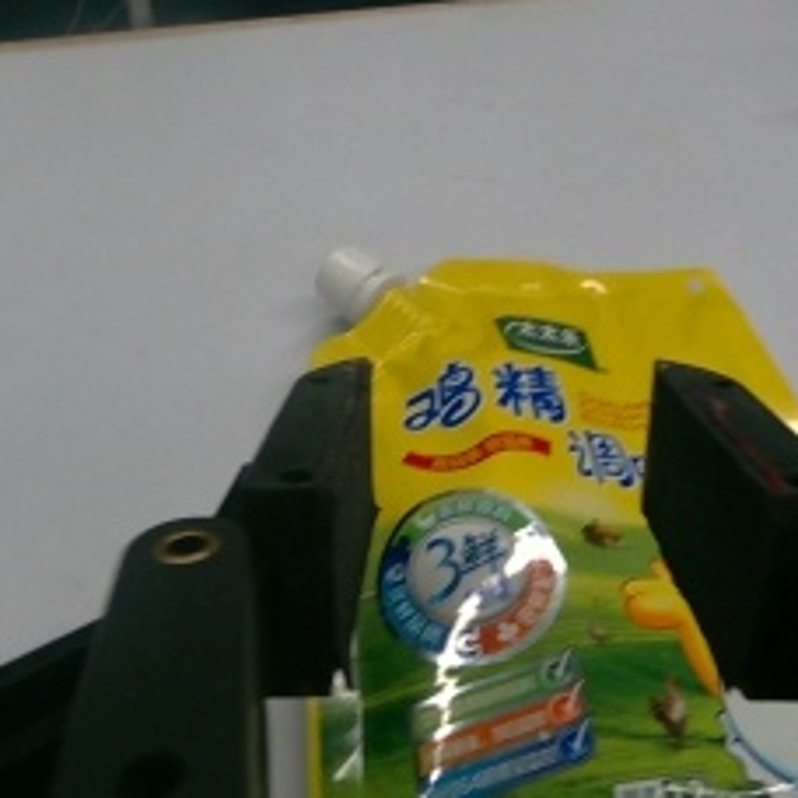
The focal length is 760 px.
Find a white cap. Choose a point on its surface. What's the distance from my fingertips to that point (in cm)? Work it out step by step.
Where the fingertips would meet: pixel (502, 429), depth ≈ 11.4 cm
White cap: pixel (351, 281), depth ≈ 25.0 cm
Ahead = object depth - fingertip depth = 25.0 - 11.4 = 13.6 cm
Right of the fingertips ≈ -3.8 cm
Down from the fingertips ≈ -3.9 cm
Distance = √(ahead² + right² + down²) = √(13.6² + (-3.8)² + (-3.9)²) = 14.6 cm
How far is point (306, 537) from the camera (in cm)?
7.5
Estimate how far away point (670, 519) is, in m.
0.09
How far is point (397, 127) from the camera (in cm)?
35.9
